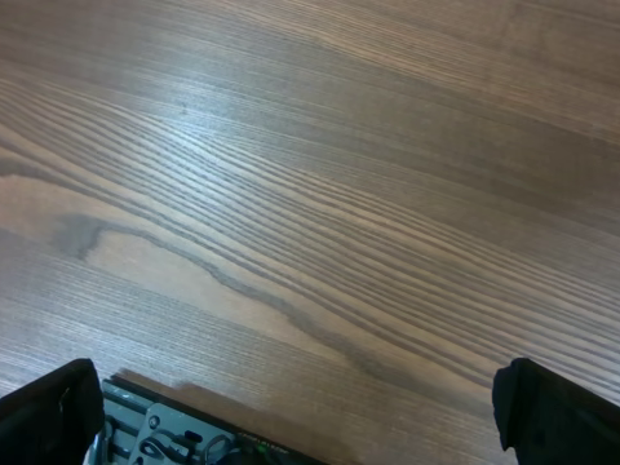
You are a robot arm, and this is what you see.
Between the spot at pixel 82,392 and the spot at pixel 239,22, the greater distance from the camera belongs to the spot at pixel 239,22.
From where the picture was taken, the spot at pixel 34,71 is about 16.4 inches away.
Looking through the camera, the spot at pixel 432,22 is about 15.6 inches away.
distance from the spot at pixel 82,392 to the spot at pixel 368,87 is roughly 14.4 inches
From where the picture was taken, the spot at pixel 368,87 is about 15.5 inches away.
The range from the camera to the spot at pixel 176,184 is 15.5 inches.
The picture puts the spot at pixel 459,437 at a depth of 14.1 inches.
